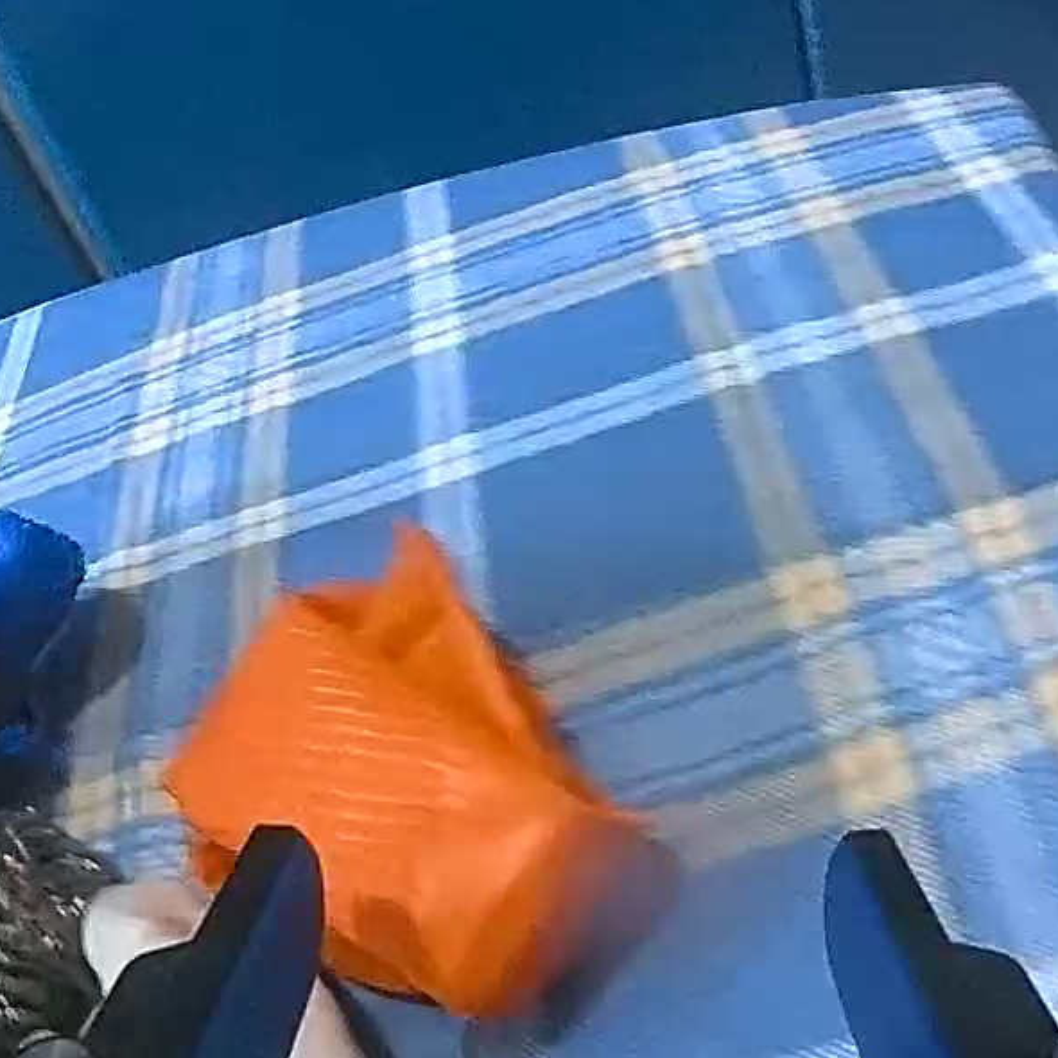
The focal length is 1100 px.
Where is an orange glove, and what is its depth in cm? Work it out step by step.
Pixel: (370, 721)
Edges: (258, 628), (533, 998)
Size in the image = sqrt((533 - 258)**2 + (998 - 628)**2) = 461 px
Real size ~ 6.7 cm
Depth = focal length * real size / size in the image = 1100 * 6.7 / 461 = 16.0 cm
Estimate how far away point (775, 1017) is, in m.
0.156
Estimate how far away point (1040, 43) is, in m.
0.759
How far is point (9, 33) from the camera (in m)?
0.444
